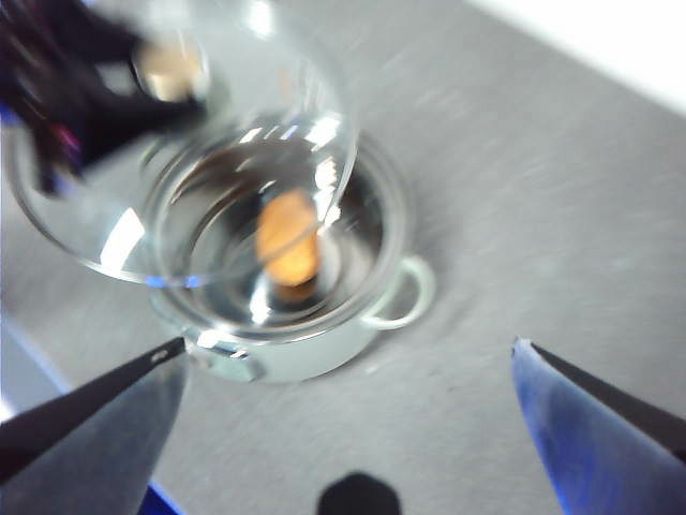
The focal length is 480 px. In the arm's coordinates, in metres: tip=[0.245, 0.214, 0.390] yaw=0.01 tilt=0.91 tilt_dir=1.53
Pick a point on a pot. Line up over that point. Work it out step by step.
Pot: at (322, 359)
Going straight down, the gripper lands at: (322, 487)
Offset right in the picture ≈ -0.006 m
Offset up in the picture ≈ 0.096 m
Picture right, in the arm's axes = (cos(yaw), sin(yaw)) = (cos(0.01), sin(0.01)) = (1.000, 0.010)
Picture up, in the arm's axes = (-sin(yaw), cos(yaw)) = (-0.010, 1.000)
Move = offset right × picture right + offset up × picture up = -0.006 × (1.000, 0.010) + 0.096 × (-0.010, 1.000) = (-0.007, 0.096) m
New position = tip + move = (0.245, 0.214) + (-0.007, 0.096) = (0.238, 0.310) m
Distance to move = √((-0.007)² + 0.096²) = 0.096 m
Lined up before moving (within 0.02 m)? 0.096 ≥ 0.02, so no
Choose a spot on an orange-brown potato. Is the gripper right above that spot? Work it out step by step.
Orange-brown potato: at (286, 240)
Going straight down, the gripper lands at: (322, 487)
Offset right in the picture ≈ -0.044 m
Offset up in the picture ≈ 0.199 m
Picture right, in the arm's axes = (cos(yaw), sin(yaw)) = (cos(0.01), sin(0.01)) = (1.000, 0.010)
Picture up, in the arm's axes = (-sin(yaw), cos(yaw)) = (-0.010, 1.000)
Move = offset right × picture right + offset up × picture up = -0.044 × (1.000, 0.010) + 0.199 × (-0.010, 1.000) = (-0.046, 0.199) m
New position = tip + move = (0.245, 0.214) + (-0.046, 0.199) = (0.199, 0.413) m
Distance to move = √((-0.046)² + 0.199²) = 0.204 m
Lined up (within 0.02 m)? 0.204 ≥ 0.02, so no
